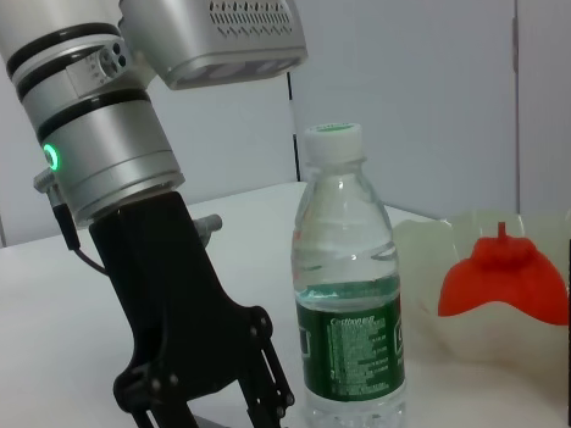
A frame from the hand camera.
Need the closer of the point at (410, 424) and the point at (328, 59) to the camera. The point at (410, 424).
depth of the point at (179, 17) 0.304 m.
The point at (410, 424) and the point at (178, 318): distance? 0.184 m.
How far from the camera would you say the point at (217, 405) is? 0.487 m.
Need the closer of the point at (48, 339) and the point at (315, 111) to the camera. The point at (48, 339).
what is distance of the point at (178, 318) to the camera 0.331 m.
